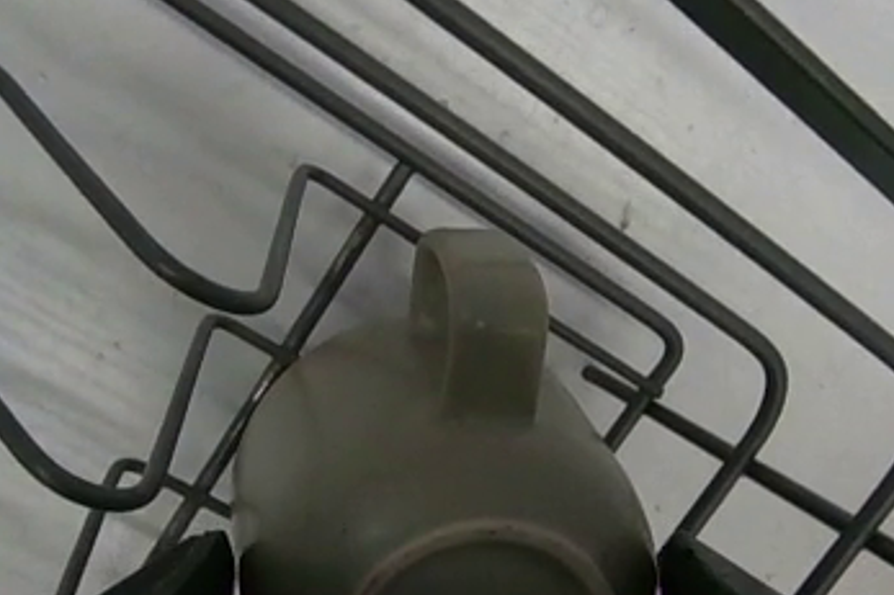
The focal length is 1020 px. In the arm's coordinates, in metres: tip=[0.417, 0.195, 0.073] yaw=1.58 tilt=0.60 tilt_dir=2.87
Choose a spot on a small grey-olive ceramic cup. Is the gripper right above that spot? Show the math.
Small grey-olive ceramic cup: pixel (439, 516)
Going straight down, the gripper lands at: (436, 498)
Error right in the picture ≈ -0.006 m
Error up in the picture ≈ 0.013 m
Picture right, in the arm's axes = (cos(yaw), sin(yaw)) = (cos(1.58), sin(1.58)) = (-0.009, 1.000)
Picture up, in the arm's axes = (-sin(yaw), cos(yaw)) = (-1.000, -0.009)
Move = error right × picture right + error up × picture up = -0.006 × (-0.009, 1.000) + 0.013 × (-1.000, -0.009) = (-0.013, -0.006) m
New position = tip + move = (0.417, 0.195) + (-0.013, -0.006) = (0.404, 0.189) m
Length of the move = √((-0.013)² + (-0.006)²) = 0.014 m
Lined up (within 0.02 m)? 0.014 < 0.02, so yes
